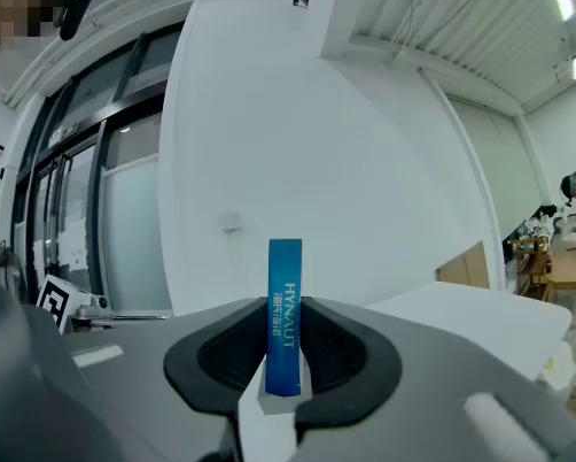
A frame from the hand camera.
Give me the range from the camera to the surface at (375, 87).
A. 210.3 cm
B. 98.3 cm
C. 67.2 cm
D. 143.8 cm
B
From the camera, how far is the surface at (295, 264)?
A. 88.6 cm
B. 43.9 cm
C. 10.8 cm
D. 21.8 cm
C
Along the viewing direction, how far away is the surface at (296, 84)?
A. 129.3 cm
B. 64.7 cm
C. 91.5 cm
C
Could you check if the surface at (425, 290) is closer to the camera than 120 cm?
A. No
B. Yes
B
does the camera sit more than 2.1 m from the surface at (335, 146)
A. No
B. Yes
A
